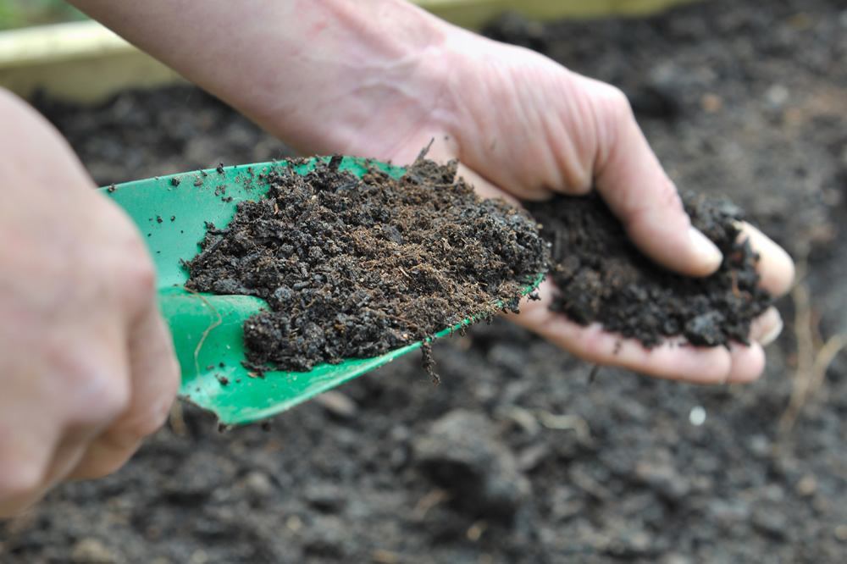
Along the viewing direction, how far away is the green trowel @ (224, 316) in centimetres? No need to be exact.
37 centimetres

Is the distance from the camera to the clump of soil @ (367, 262) smaller than the distance from the camera to the soil in palm @ (645, 284)?
yes

What's the 3D distance the green trowel @ (224, 316) to the clump of soil @ (367, 262) in centimetres? No need to be exact.
5 centimetres

